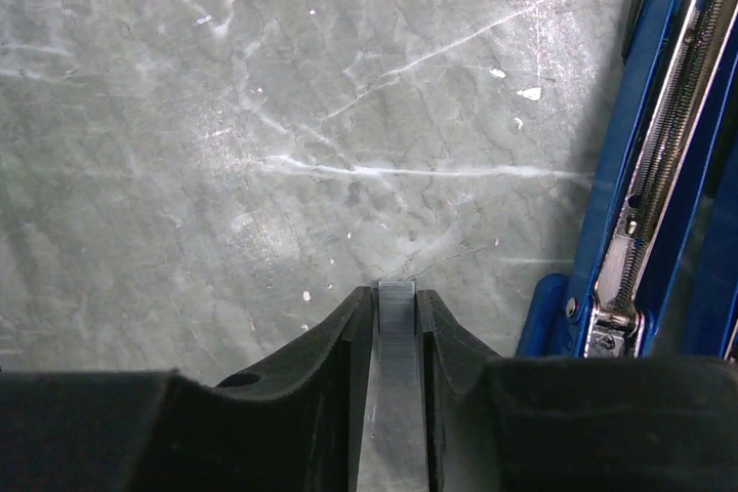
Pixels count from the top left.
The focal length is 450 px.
The blue stapler located at (704, 151) has a depth from the camera of 122 millimetres.
The side offset from the fingertips to the blue stapler located at (704, 151) works out to 86 millimetres to the right.
